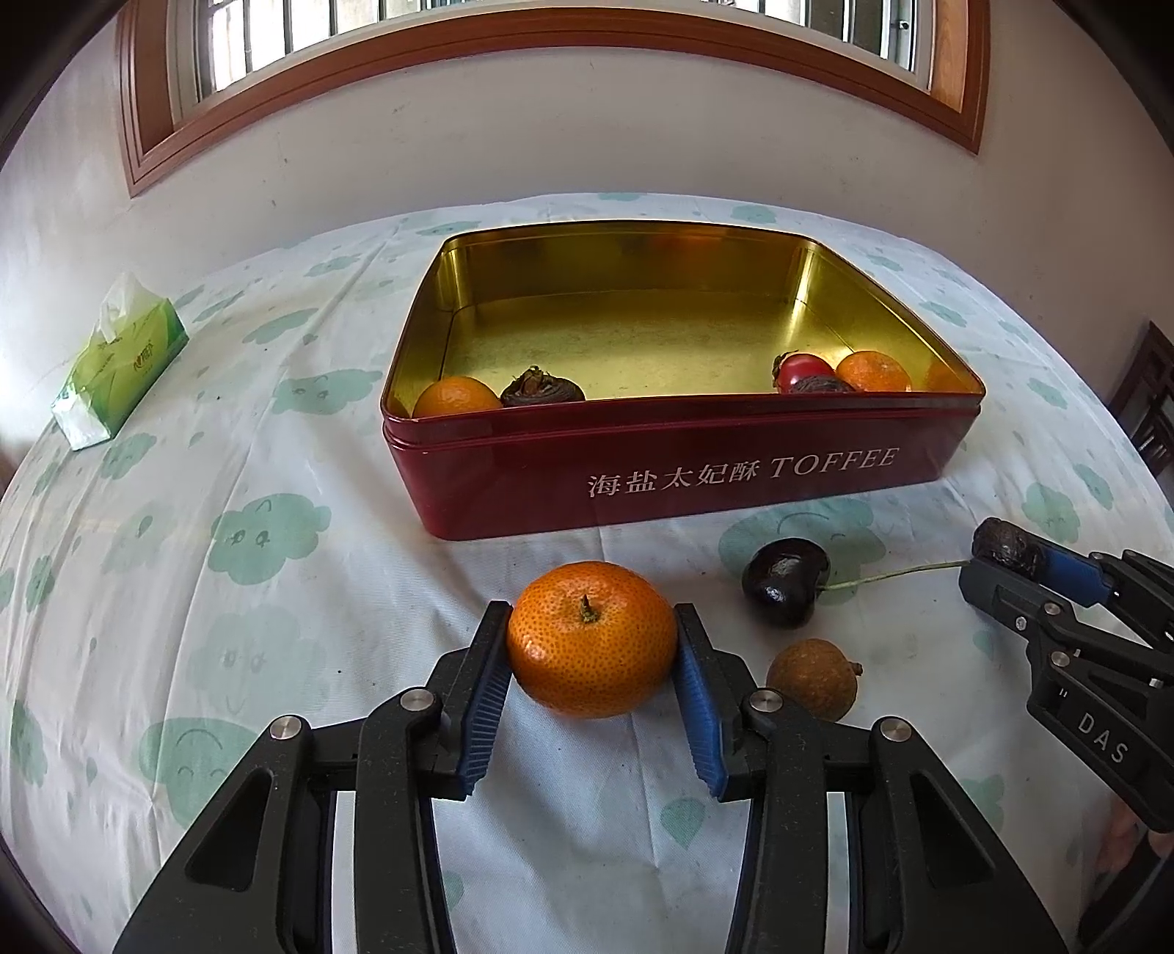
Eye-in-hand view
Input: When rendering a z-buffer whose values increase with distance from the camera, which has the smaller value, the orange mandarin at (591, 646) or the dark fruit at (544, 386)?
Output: The orange mandarin
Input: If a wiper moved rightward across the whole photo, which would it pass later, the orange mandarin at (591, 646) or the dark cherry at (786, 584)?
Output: The dark cherry
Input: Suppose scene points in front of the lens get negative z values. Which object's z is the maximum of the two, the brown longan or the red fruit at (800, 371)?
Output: The brown longan
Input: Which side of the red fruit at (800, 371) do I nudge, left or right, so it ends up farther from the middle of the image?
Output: Left
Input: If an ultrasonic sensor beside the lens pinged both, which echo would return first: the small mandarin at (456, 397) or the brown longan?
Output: The brown longan
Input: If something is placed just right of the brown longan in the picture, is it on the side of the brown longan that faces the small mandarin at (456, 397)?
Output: No
